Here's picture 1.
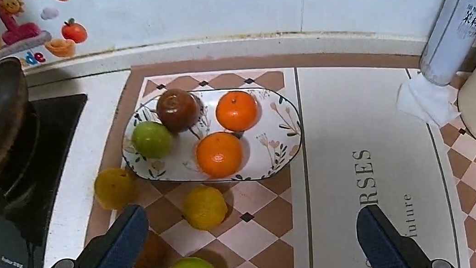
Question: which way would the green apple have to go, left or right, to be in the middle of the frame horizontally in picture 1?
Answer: Right

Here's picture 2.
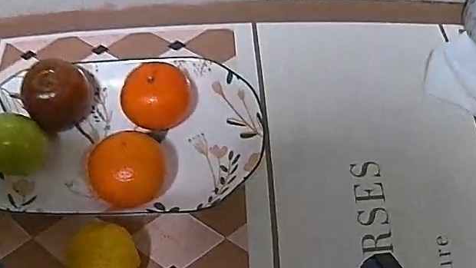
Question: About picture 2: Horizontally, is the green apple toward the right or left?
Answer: Left

